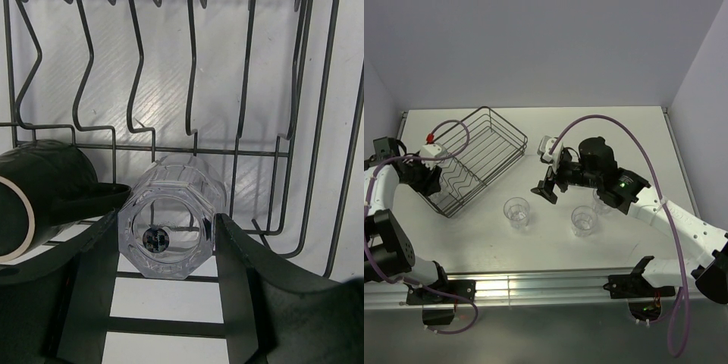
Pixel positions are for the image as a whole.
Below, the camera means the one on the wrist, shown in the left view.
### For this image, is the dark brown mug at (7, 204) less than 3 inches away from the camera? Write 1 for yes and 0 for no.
0

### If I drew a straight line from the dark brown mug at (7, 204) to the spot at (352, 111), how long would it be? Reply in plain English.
Just about 10 inches.

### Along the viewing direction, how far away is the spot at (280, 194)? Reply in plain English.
I'd say 10 inches.

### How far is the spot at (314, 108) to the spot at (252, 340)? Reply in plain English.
It comes to 8 inches.

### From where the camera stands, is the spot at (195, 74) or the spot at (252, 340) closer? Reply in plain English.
The nearer one is the spot at (252, 340).

